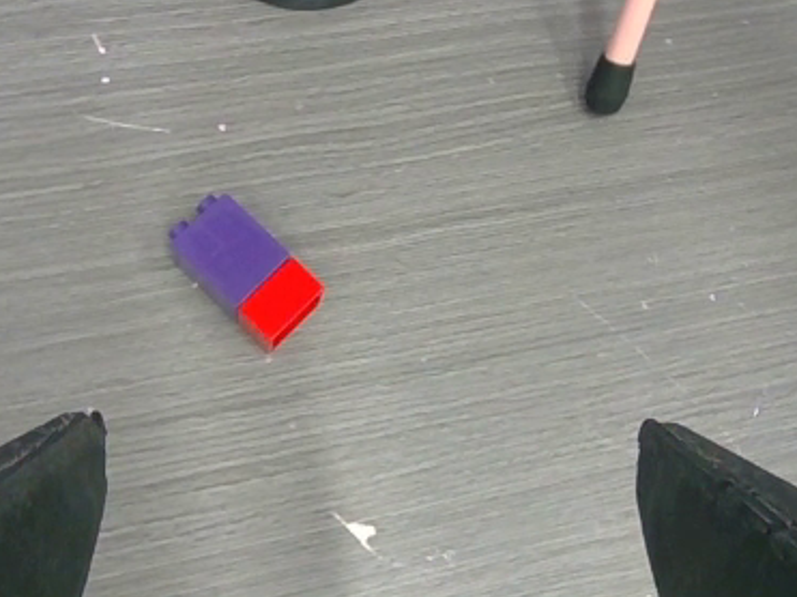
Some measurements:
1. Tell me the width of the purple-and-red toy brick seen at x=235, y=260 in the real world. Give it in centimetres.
about 3.4 centimetres
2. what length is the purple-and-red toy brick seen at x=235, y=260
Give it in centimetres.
about 6.0 centimetres
